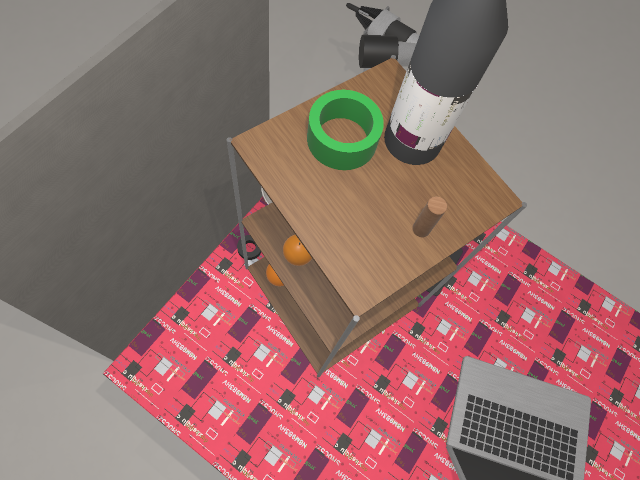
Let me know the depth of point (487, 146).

About 101.2 in.

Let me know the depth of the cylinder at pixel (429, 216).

About 25.1 in.

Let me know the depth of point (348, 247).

About 26.7 in.

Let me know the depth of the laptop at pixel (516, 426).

About 45.2 in.

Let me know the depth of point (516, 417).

About 45.5 in.

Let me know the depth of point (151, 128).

About 46.6 in.

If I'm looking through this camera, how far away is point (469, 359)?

About 47.2 in.

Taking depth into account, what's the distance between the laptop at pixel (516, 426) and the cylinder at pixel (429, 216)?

About 29.7 in.

